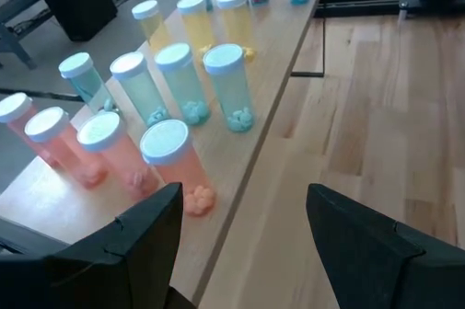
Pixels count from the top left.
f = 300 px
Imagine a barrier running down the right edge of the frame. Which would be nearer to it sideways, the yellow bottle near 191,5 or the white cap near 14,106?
the yellow bottle
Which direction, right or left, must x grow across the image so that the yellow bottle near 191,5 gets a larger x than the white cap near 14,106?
right
